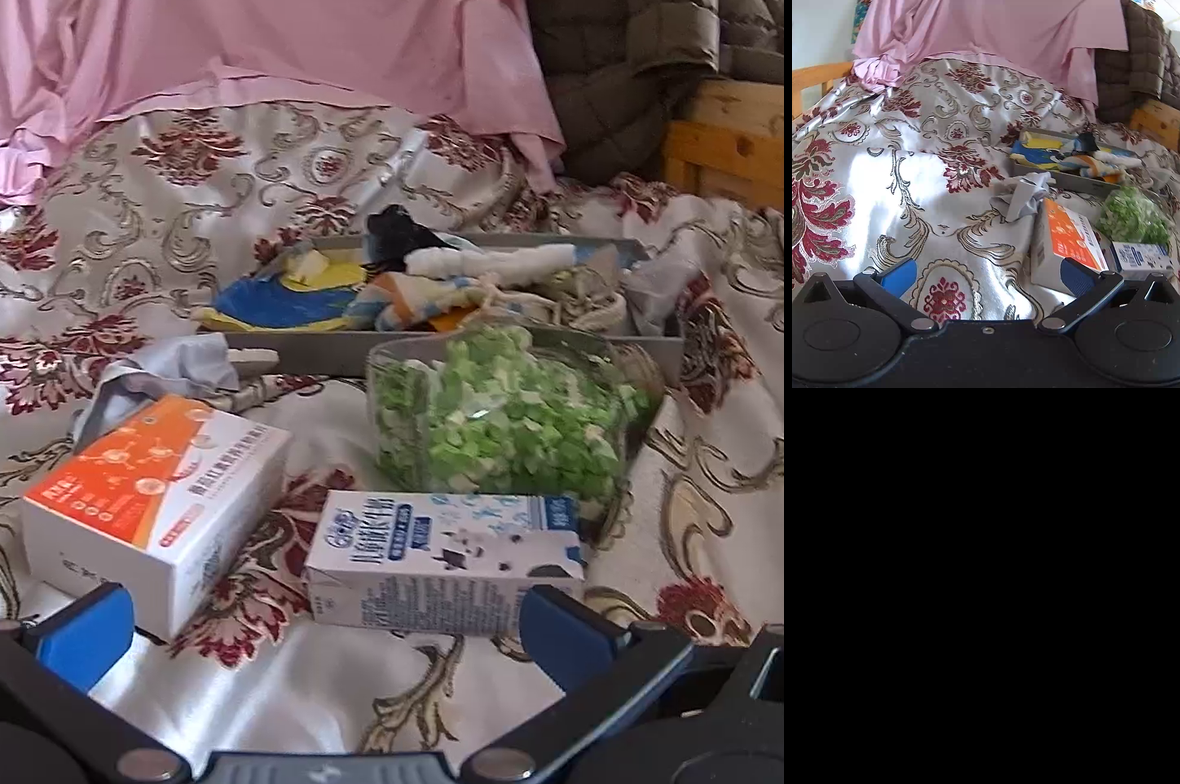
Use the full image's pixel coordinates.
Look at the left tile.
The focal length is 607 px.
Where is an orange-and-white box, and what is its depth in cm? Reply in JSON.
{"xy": [165, 505], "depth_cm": 24.2}
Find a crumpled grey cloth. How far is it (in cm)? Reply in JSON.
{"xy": [171, 370], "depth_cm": 34.5}
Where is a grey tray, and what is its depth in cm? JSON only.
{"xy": [669, 355], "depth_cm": 33.2}
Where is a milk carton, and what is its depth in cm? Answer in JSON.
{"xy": [441, 562], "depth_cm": 23.2}
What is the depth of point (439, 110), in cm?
94.3
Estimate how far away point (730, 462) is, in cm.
28.4
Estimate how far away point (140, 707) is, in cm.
19.7
